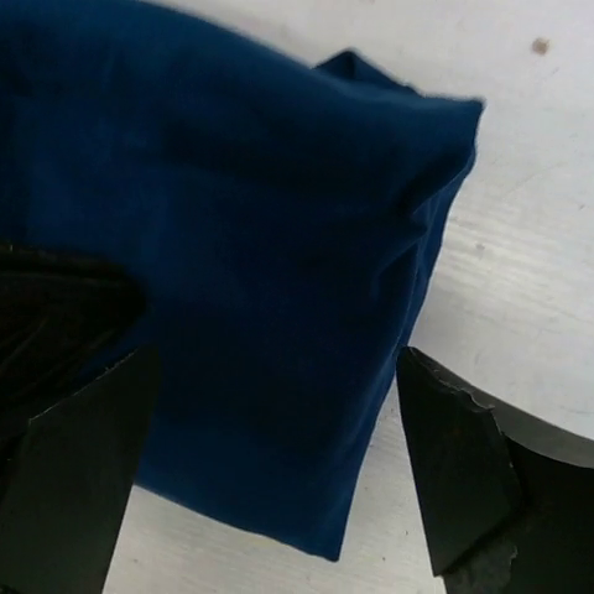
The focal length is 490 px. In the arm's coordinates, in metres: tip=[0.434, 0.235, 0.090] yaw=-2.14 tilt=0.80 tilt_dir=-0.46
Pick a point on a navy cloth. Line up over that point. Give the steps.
Navy cloth: pixel (270, 194)
Spot straight below the gripper: (290, 340)
Error right in the picture ≈ -0.008 m
Error up in the picture ≈ 0.054 m
Picture right, in the arm's axes = (cos(yaw), sin(yaw)) = (cos(-2.14), sin(-2.14)) = (-0.539, -0.842)
Picture up, in the arm's axes = (-sin(yaw), cos(yaw)) = (0.842, -0.539)
Move = error right × picture right + error up × picture up = -0.008 × (-0.539, -0.842) + 0.054 × (0.842, -0.539) = (0.050, -0.022) m
Goal = tip + move = (0.434, 0.235) + (0.050, -0.022) = (0.484, 0.213) m
Distance to move = √(0.050² + (-0.022)²) = 0.055 m
Lined up before moving (within 0.02 m)? 0.055 ≥ 0.02, so no
